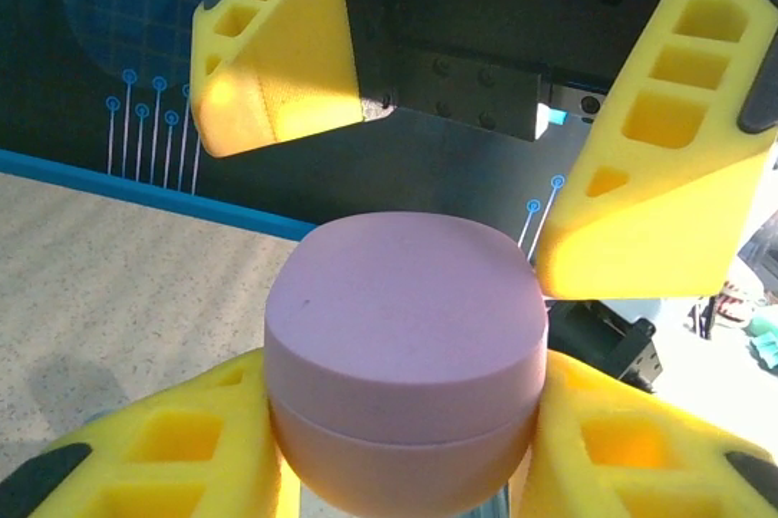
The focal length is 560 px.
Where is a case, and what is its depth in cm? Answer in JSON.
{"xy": [404, 370], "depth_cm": 6.2}
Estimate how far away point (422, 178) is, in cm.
70.0
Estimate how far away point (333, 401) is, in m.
0.063
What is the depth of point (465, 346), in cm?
6.7
